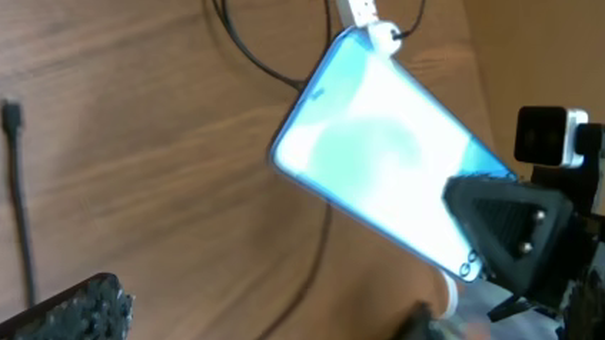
> How far should I advance the hand so its fingertips are level with the phone near x=374, y=146?
1: 12.8 cm
2: 8.8 cm
1: 12.8 cm
> My fingers vs the phone near x=374, y=146: how far apart, left to right in cm?
Right 1.0 cm
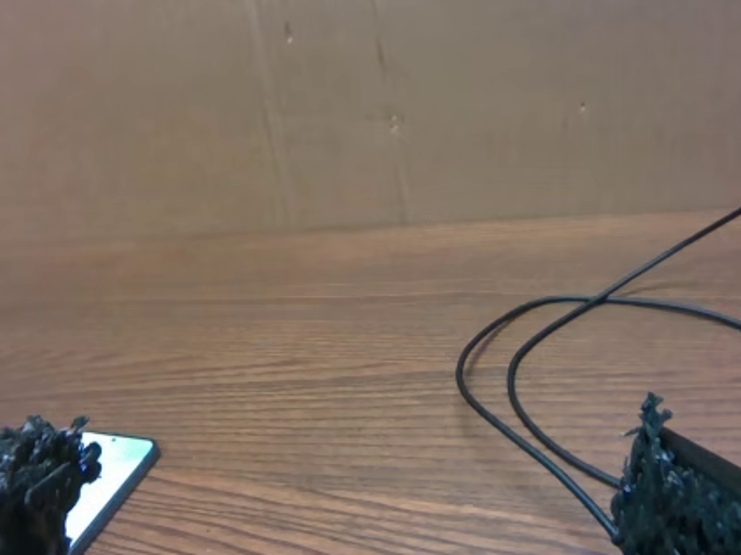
> How far should I advance the hand so its fingertips are level with the phone near x=128, y=454?
1: 21.1 cm
2: 9.6 cm
3: 31.2 cm
4: 14.3 cm
1: 21.1 cm
> My fingers vs the phone near x=128, y=454: how far apart, left to right?
1: left 15.2 cm
2: right 15.2 cm
1: left 15.2 cm
